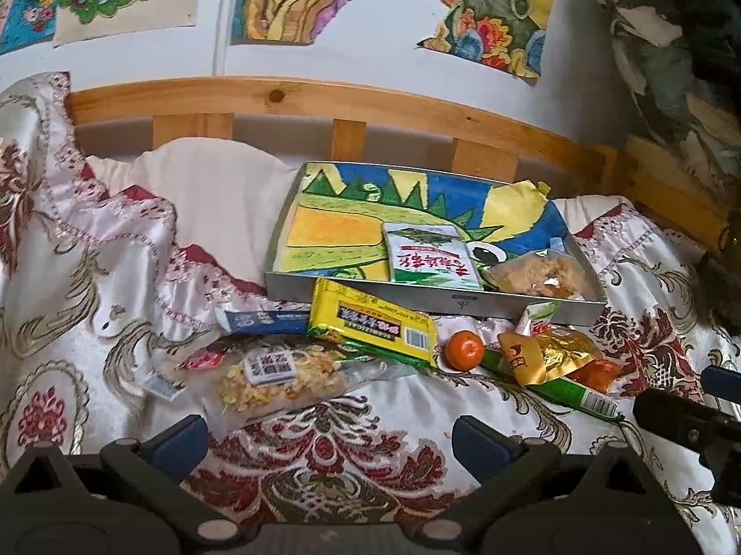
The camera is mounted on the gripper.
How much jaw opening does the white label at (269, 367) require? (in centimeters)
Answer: 3.2 cm
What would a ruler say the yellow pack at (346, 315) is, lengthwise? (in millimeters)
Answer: 105 mm
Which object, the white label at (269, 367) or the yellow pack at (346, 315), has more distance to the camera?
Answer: the yellow pack
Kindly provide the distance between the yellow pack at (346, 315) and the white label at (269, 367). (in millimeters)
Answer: 73 mm
